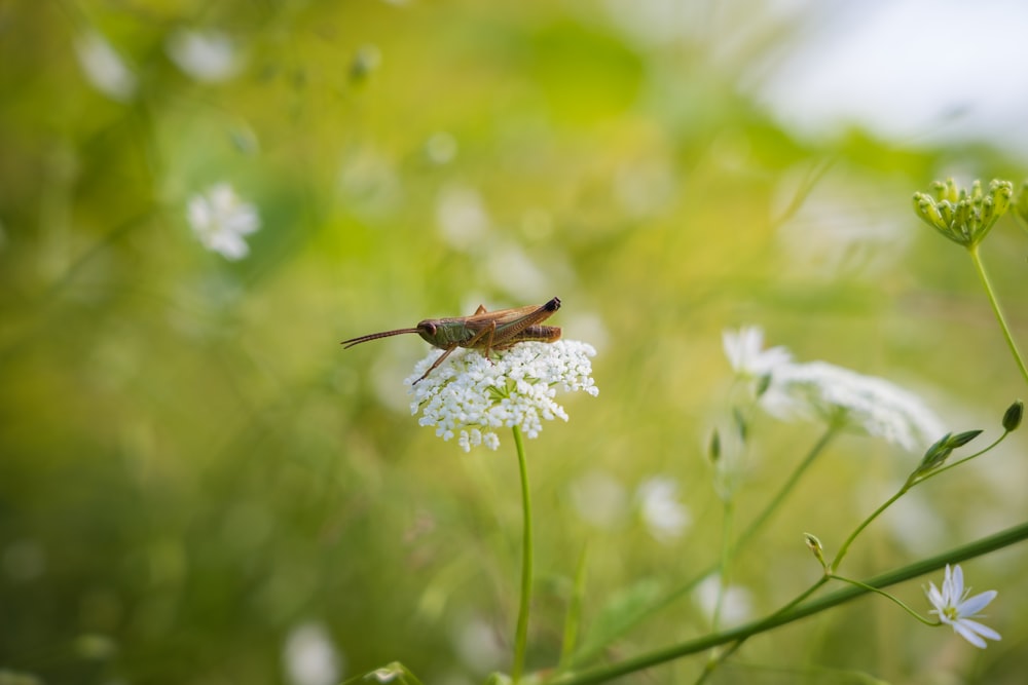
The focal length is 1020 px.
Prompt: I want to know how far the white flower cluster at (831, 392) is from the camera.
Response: 16.6 centimeters

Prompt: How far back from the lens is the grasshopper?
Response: 16.0 centimeters

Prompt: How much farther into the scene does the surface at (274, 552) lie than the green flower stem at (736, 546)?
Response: 7.6 centimeters

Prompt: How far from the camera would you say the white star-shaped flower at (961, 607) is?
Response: 13.8 centimeters

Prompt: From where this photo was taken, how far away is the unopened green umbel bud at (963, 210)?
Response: 13.9 centimeters

